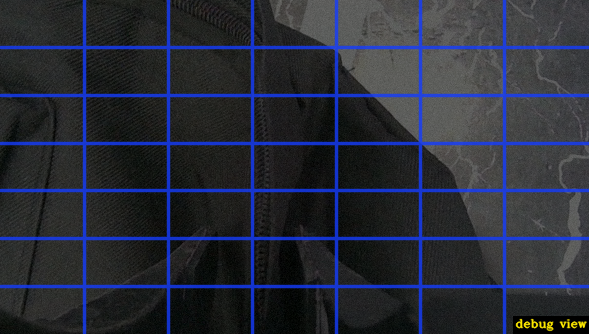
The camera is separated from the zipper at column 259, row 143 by 5.4 in.
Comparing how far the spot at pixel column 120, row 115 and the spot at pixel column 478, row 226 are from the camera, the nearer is the spot at pixel column 120, row 115.
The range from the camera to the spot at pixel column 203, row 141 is 6.8 in.
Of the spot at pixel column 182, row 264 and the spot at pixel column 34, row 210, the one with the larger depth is the spot at pixel column 34, row 210.
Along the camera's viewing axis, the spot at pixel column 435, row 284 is 6.6 in out.
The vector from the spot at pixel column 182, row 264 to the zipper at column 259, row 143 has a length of 1.9 in.
